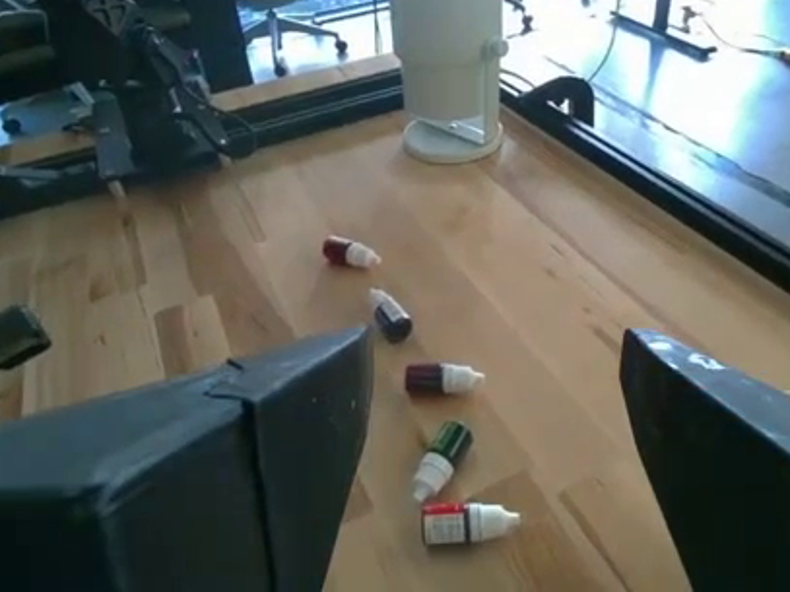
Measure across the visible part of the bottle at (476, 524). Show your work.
True size ≈ 4.8 cm
Edge pixels: (422, 524), (519, 524)
Apparent size = 519 - 422 = 97 px
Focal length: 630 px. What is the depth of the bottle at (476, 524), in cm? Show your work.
Depth = focal length × true size / apparent size = 630 × 4.8 / 97 = 31.2 cm
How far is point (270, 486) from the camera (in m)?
0.062
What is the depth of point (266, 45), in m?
3.168
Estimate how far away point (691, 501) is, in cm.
8.2
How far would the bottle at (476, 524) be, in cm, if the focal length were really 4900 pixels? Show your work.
Depth = focal length × true size / apparent size = 4900 × 4.8 / 97 = 242.5 cm
